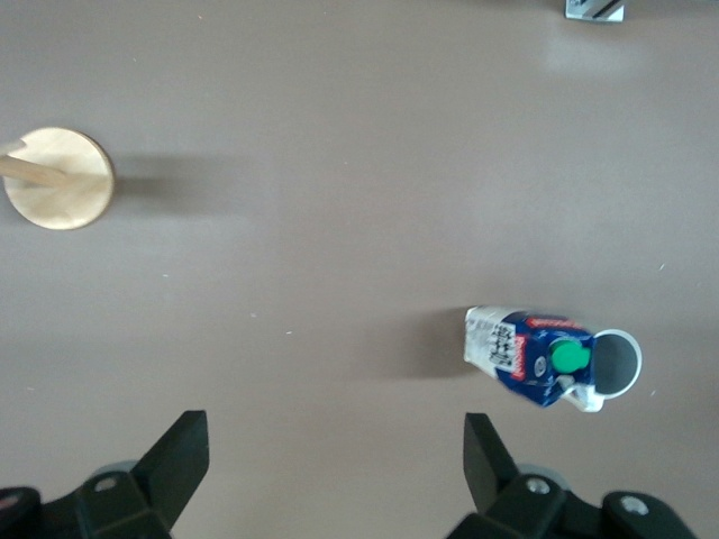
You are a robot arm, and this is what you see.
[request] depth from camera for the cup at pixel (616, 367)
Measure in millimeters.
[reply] 536 millimeters
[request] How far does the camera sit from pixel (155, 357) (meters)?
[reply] 0.573 meters
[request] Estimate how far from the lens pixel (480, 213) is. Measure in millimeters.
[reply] 590 millimeters
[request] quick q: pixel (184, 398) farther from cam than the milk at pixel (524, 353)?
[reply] yep
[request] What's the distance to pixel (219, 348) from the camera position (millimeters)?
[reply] 578 millimeters
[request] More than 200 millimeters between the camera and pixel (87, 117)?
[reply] yep
